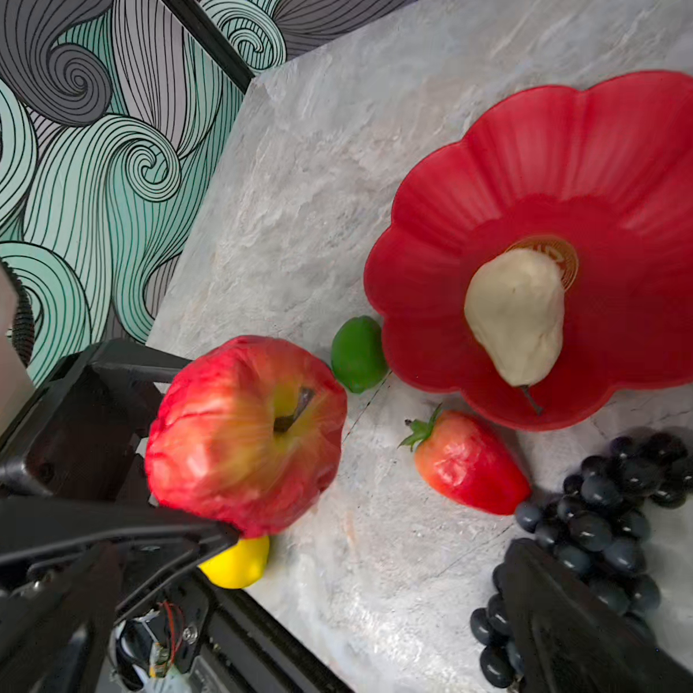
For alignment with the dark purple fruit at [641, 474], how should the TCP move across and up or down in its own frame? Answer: Right: 7.1 inches, then down: 2.7 inches.
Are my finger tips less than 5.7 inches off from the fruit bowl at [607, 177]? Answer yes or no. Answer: No.
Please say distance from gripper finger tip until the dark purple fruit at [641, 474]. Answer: 8.5 inches.
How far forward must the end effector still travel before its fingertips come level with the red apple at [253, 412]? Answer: 1.4 inches.
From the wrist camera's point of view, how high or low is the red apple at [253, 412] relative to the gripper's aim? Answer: Up: 0.7 inches.
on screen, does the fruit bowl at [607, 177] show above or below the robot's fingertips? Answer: Above.
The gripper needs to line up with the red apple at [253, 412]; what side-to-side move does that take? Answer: Left: 0.6 inches.
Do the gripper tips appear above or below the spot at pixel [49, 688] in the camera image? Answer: Above.
